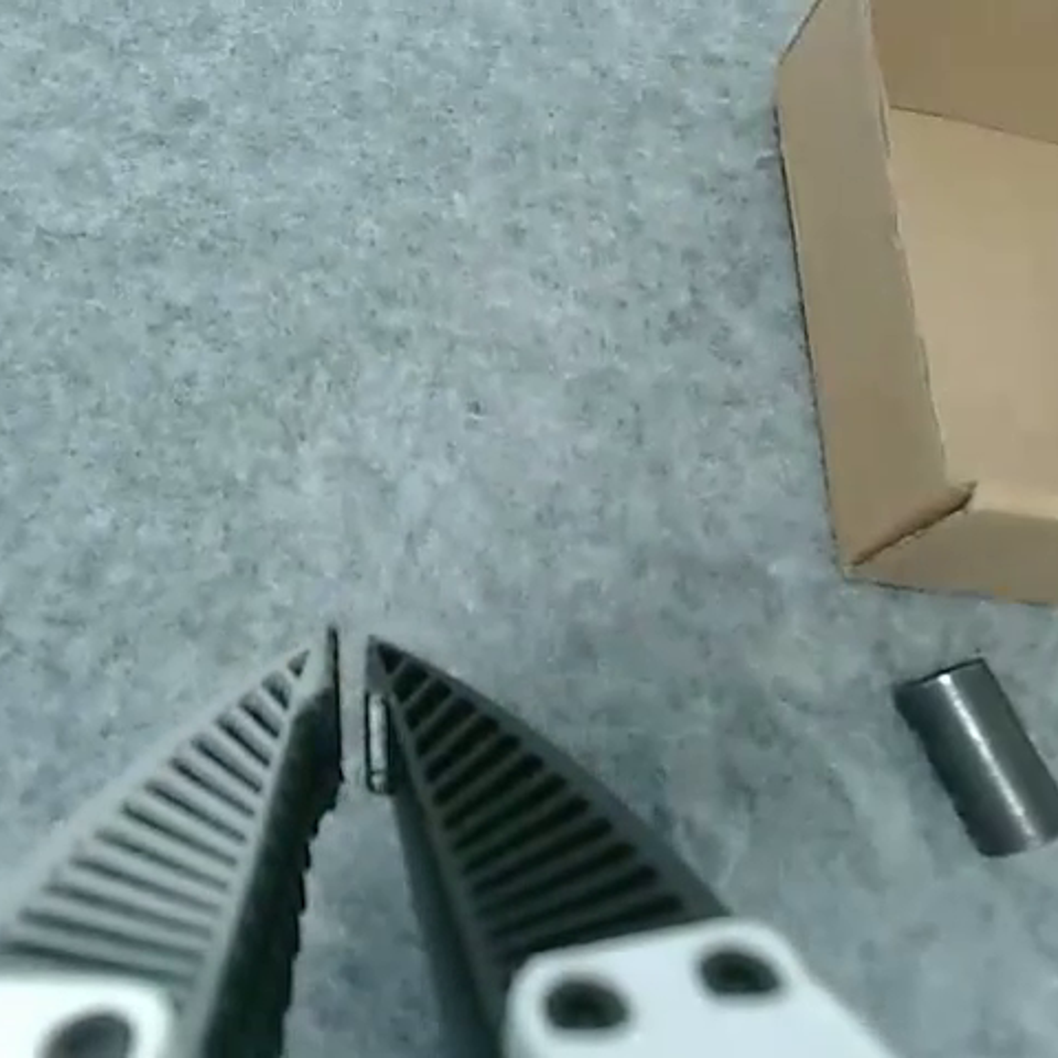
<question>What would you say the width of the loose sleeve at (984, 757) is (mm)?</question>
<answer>Around 17 millimetres, I'd say.</answer>
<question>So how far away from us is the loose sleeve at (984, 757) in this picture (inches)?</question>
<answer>About 7.1 inches.</answer>
